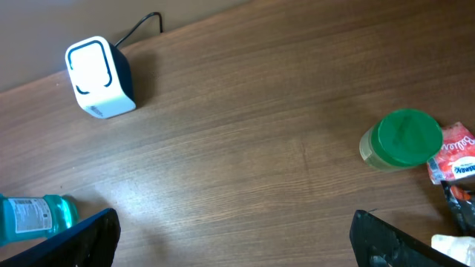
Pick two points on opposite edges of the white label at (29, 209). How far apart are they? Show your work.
True size: about 5.3 cm
Opposite edges: (28, 198), (32, 231)
Size in pixels = sqrt((32 - 28)^2 + (231 - 198)^2) = 33 px
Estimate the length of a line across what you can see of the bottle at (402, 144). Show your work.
True size: about 6.2 cm
Opposite edges: (383, 119), (418, 165)
Size in pixels = sqrt((418 - 383)^2 + (165 - 119)^2) = 58 px
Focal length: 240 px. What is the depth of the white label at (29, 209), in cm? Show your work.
Depth = focal length * true size / size in pixels = 240 * 5.3 / 33 = 38.5 cm
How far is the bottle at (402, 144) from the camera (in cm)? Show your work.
Depth = focal length * true size / size in pixels = 240 * 6.2 / 58 = 25.7 cm
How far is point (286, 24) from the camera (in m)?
0.442
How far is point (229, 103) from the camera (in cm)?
42.5
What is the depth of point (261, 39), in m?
0.445
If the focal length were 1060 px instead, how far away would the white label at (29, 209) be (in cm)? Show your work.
Depth = focal length * true size / size in pixels = 1060 * 5.3 / 33 = 170.2 cm
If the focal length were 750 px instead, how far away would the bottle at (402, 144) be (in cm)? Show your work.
Depth = focal length * true size / size in pixels = 750 * 6.2 / 58 = 80.2 cm
